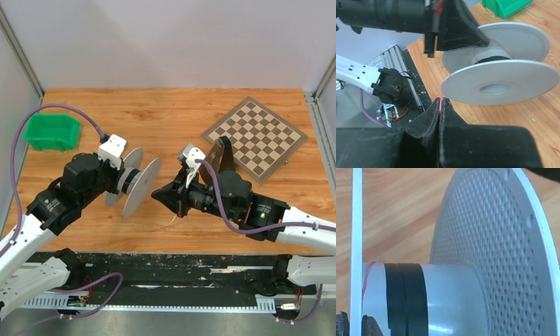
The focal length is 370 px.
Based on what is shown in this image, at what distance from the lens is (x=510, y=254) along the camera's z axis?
0.163 metres

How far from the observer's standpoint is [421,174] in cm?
41.8

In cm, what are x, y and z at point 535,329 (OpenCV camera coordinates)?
(2.9, 2.7, 13.7)

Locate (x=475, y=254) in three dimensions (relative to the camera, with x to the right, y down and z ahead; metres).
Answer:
(0.013, 0.001, 0.198)

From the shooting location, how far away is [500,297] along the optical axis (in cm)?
16.7

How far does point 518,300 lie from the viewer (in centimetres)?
15.2

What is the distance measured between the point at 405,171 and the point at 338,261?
0.125 metres

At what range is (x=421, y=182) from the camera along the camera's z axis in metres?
0.415

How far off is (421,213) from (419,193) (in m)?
0.023

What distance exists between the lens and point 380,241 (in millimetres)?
387

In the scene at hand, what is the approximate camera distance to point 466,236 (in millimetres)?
209

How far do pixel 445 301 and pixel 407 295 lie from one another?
0.018m

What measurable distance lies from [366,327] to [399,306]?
5.0 cm

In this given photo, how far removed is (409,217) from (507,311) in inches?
10.07

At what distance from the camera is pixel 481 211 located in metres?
0.192

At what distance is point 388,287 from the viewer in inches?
7.01

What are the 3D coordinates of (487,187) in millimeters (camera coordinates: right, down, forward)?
(17, -30, 184)
